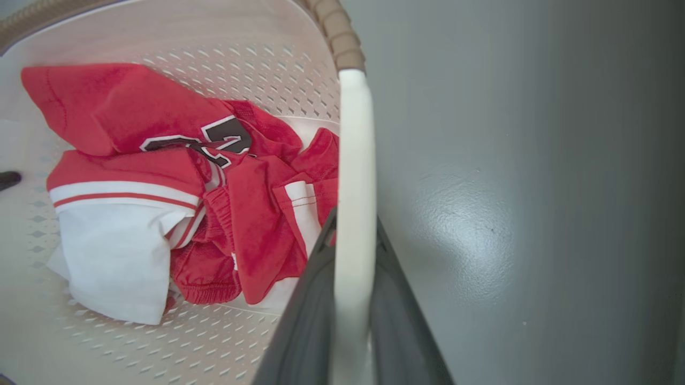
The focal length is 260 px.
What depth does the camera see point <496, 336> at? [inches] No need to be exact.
The depth is 9 inches.
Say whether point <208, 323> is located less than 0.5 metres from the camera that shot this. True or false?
true
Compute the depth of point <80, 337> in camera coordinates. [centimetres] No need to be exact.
Depth: 19 centimetres.
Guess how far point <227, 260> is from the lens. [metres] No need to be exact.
0.21 metres from the camera.
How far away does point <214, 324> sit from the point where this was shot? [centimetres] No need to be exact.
Point <214, 324> sits about 21 centimetres away.
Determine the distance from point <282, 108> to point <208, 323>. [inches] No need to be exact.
I get 7 inches.
